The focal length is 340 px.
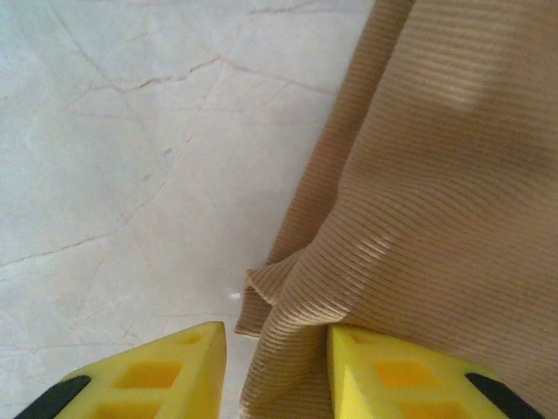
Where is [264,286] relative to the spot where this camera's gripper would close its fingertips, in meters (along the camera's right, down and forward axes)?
(-0.004, -0.012, 0.011)

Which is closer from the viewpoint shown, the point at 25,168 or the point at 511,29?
the point at 511,29

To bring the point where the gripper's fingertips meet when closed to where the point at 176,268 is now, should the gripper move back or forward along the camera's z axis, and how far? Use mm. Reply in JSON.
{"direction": "forward", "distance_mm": 28}

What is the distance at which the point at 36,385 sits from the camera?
14.0 cm

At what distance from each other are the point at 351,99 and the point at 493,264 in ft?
0.190

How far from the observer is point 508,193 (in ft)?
0.262

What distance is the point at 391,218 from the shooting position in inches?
3.18

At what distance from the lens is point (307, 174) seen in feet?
0.347

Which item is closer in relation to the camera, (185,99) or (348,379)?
(348,379)

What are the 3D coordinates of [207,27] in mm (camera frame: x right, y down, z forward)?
(-20, -55, 101)

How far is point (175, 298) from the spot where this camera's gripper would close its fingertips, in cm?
4.8

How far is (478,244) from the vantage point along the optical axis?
0.273 ft

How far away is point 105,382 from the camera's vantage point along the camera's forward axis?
2.43 inches

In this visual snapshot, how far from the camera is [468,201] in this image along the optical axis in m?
0.080

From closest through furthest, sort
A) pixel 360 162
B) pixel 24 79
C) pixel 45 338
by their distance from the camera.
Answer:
pixel 360 162 < pixel 24 79 < pixel 45 338

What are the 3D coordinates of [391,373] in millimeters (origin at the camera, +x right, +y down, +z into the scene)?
(25, 34, 71)

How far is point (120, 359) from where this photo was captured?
7.0 cm

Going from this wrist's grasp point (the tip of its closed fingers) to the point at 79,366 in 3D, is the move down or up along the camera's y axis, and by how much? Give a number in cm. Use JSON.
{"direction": "down", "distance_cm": 2.7}

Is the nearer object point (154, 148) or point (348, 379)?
point (348, 379)

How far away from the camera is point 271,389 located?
9.5cm

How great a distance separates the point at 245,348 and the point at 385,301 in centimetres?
6.4

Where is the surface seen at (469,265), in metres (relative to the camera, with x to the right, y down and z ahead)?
(0.048, 0.014, 0.084)

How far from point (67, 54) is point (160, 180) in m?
0.049

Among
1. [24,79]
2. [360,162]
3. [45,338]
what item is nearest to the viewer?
[360,162]

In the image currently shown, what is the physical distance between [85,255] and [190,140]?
0.058 meters

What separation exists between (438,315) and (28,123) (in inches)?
5.48
